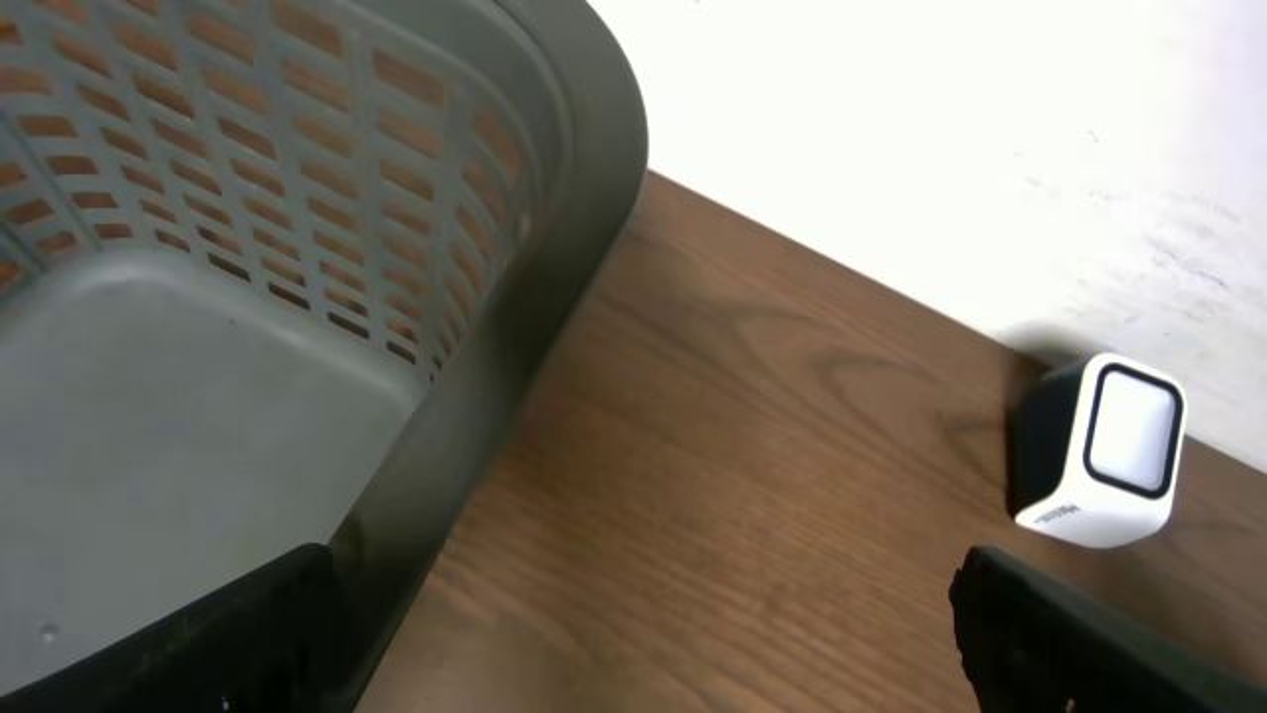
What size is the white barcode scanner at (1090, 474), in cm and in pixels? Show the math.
Actual span ≈ 14.1 cm
Edges: (1081, 543), (1108, 353)
Span in the image = √((1108 − 1081)² + (543 − 353)²) = 192 px
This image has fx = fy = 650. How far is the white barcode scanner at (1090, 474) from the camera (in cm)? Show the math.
Depth = focal length × actual span / span in the image = 650 × 14.1 / 192 = 47.7 cm
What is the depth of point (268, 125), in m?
0.238
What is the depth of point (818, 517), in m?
0.438
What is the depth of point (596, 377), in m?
0.437
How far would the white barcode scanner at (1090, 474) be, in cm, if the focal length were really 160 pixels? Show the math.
Depth = focal length × actual span / span in the image = 160 × 14.1 / 192 = 11.8 cm
